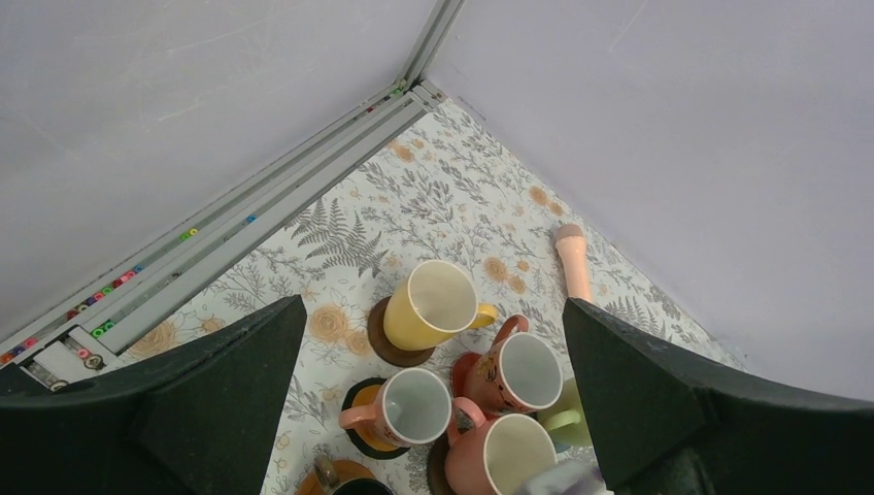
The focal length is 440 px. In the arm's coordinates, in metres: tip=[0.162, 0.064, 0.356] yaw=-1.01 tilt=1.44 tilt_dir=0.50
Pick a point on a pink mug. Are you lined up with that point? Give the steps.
Pink mug: at (496, 378)
Spot straight below the gripper: (270, 446)
Offset right in the image ≈ 0.196 m
Offset up in the image ≈ 0.065 m
Image right, in the arm's axes = (cos(yaw), sin(yaw)) = (cos(-1.01), sin(-1.01)) = (0.532, -0.847)
Image up, in the arm's axes = (-sin(yaw), cos(yaw)) = (0.847, 0.532)
Move = offset right × image right + offset up × image up = 0.196 × (0.532, -0.847) + 0.065 × (0.847, 0.532) = (0.159, -0.131) m
Goal = tip + move = (0.162, 0.064) + (0.159, -0.131) = (0.321, -0.067) m
Distance to move = √(0.159² + (-0.131)²) = 0.206 m
Lined up (within 0.02 m)? 0.206 ≥ 0.02, so no
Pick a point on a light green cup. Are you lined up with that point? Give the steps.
Light green cup: at (563, 418)
Spot straight below the gripper: (270, 446)
Offset right in the image ≈ 0.283 m
Offset up in the image ≈ 0.036 m
Image right, in the arm's axes = (cos(yaw), sin(yaw)) = (cos(-1.01), sin(-1.01)) = (0.532, -0.847)
Image up, in the arm's axes = (-sin(yaw), cos(yaw)) = (0.847, 0.532)
Move = offset right × image right + offset up × image up = 0.283 × (0.532, -0.847) + 0.036 × (0.847, 0.532) = (0.181, -0.221) m
Goal = tip + move = (0.162, 0.064) + (0.181, -0.221) = (0.343, -0.157) m
Distance to move = √(0.181² + (-0.221)²) = 0.286 m
Lined up (within 0.02 m)? 0.286 ≥ 0.02, so no
